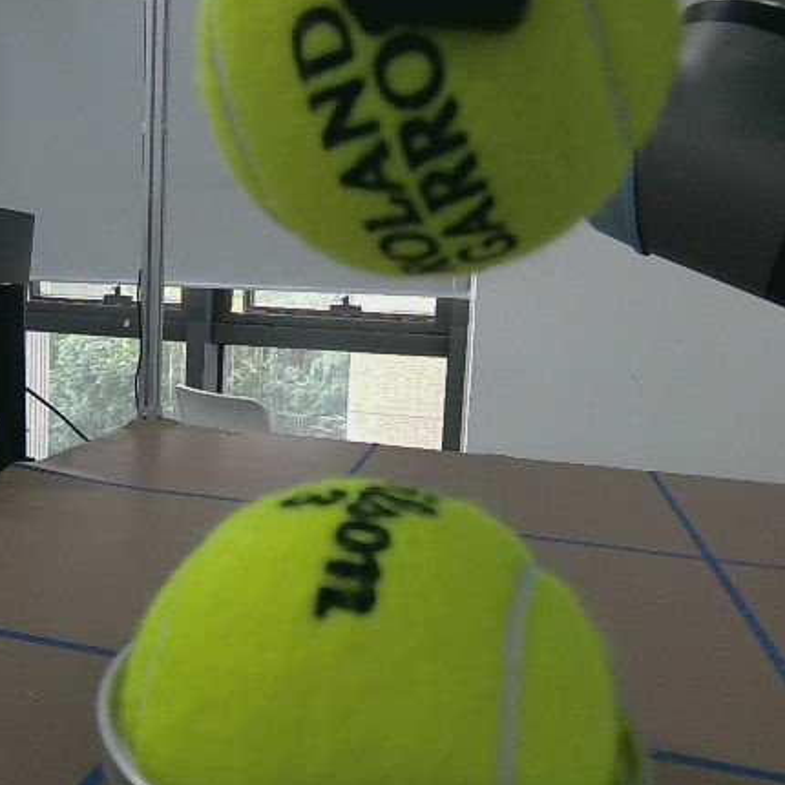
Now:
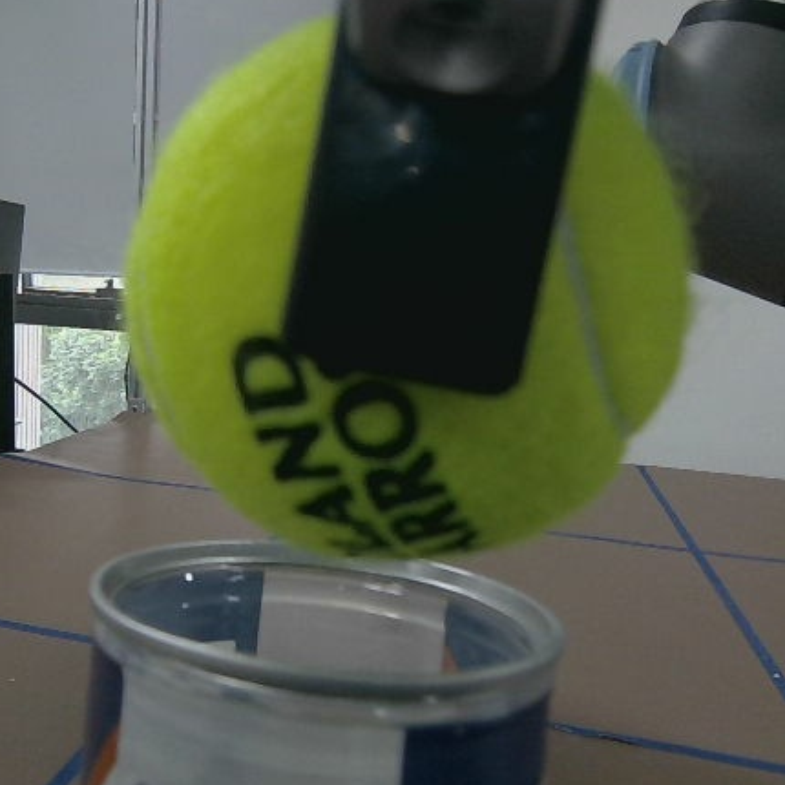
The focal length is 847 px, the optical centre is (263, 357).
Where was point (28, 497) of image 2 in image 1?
[41, 507]
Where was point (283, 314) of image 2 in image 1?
moved
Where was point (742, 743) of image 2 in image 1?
[762, 756]
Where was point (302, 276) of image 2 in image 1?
moved
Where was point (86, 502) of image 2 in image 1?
[99, 513]
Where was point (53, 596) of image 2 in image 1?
[69, 607]
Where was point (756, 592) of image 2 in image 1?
[772, 601]
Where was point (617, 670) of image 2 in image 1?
[635, 682]
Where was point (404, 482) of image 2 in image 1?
moved
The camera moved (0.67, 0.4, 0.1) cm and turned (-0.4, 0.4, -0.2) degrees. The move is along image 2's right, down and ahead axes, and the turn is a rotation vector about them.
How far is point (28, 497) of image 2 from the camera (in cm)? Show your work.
Same point in image 1: (41, 507)
Lens distortion: small
Without the rotation = (41, 507) rotated by (0.4, -0.4, 0.2) degrees = (34, 500)
Parallax in x = 34 - 28 = 6 px, too small to triangulate
Depth ≈ 91.9 cm
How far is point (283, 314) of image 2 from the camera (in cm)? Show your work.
Same point in image 1: it moved, so can't triangulate
Depth ≈ 16.1 cm
